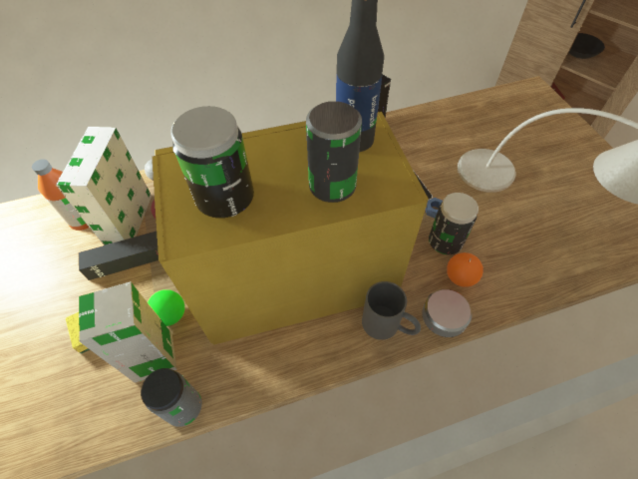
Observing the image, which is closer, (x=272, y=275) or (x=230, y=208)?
(x=230, y=208)

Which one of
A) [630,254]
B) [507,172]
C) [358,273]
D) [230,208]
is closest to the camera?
[230,208]

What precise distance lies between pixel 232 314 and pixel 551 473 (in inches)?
50.32

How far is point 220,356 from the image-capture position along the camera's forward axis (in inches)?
30.00

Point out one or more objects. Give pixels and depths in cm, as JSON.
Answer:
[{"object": "ball", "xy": [167, 305], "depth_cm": 75.1}, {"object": "jar", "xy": [213, 161], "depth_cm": 47.9}, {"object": "can", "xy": [447, 312], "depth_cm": 76.6}, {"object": "mug", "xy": [388, 305], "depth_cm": 79.9}]

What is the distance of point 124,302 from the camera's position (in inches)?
23.71

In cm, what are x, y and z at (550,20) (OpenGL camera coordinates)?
(109.5, 103.3, -200.3)

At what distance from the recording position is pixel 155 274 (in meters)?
0.858

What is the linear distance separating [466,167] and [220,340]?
66.5cm

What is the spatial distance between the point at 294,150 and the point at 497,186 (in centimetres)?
54.1

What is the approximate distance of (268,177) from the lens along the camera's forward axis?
609mm

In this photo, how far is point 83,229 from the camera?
0.922 m

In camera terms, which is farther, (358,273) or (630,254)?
(630,254)

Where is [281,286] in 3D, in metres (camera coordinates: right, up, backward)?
(-0.059, -0.074, -0.665)

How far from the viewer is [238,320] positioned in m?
0.722

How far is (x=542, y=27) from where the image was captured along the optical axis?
204.6 centimetres

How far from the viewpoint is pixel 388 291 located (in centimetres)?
75.7

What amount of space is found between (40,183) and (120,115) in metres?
1.760
